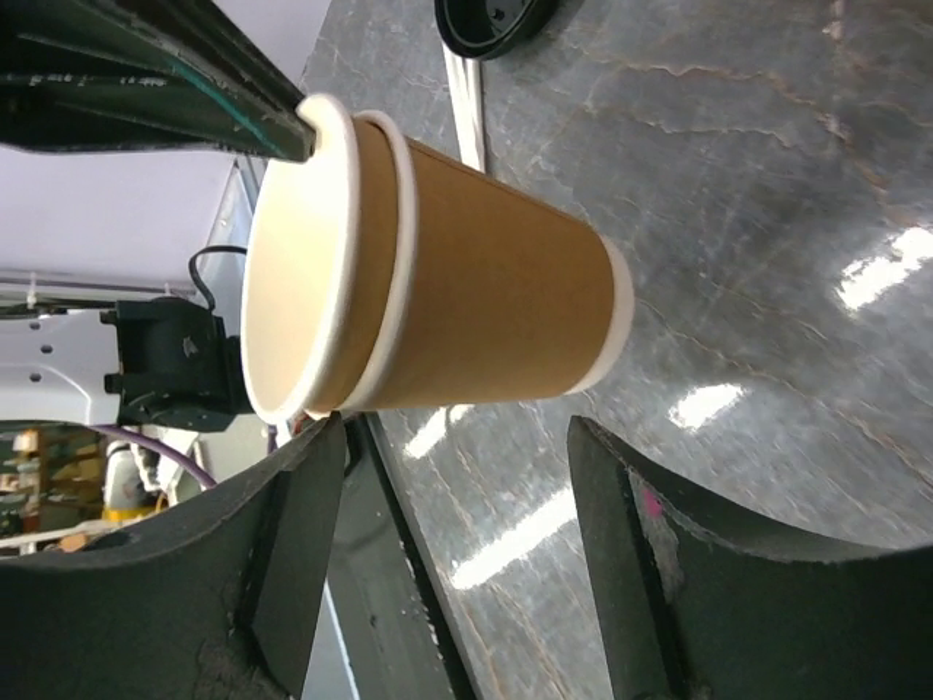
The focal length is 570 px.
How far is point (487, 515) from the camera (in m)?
0.311
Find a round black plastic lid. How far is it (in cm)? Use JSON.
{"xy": [477, 28], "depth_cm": 30.7}
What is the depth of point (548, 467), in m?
0.277
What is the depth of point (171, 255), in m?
0.713
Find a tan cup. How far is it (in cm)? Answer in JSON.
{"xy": [413, 283], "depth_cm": 12.8}
